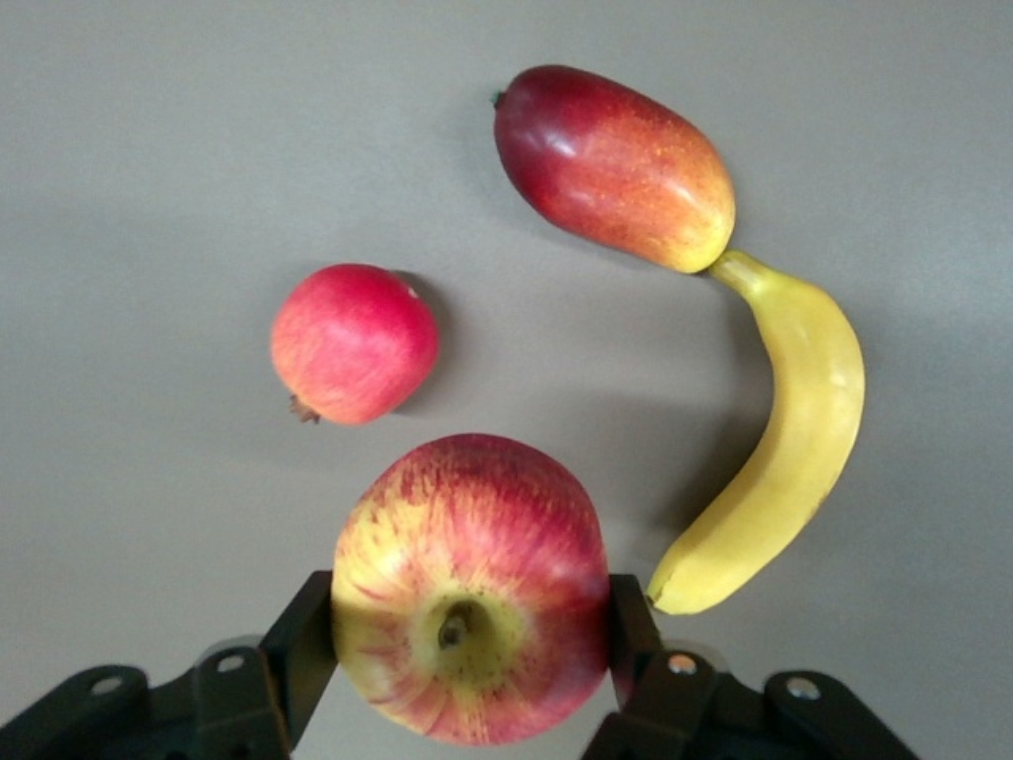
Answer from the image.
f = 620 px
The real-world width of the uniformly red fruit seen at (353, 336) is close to 3 inches.
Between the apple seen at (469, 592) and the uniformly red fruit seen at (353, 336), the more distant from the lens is the uniformly red fruit.
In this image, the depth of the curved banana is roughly 11 inches.
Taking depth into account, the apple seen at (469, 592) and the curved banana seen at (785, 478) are 8 inches apart.
